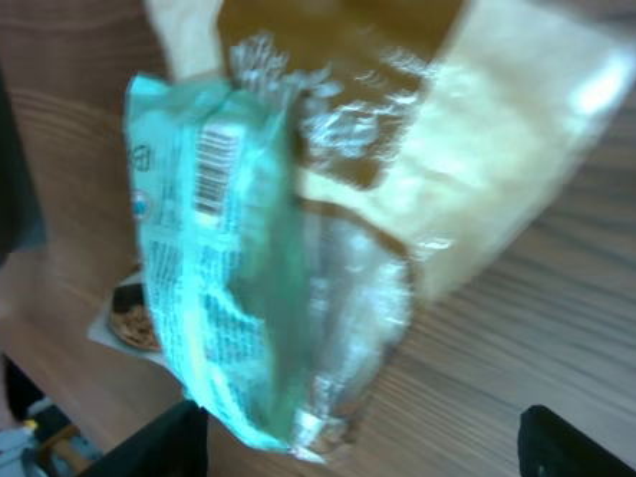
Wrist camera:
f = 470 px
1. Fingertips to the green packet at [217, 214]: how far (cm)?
7.8 cm
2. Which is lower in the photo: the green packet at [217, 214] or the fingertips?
the fingertips
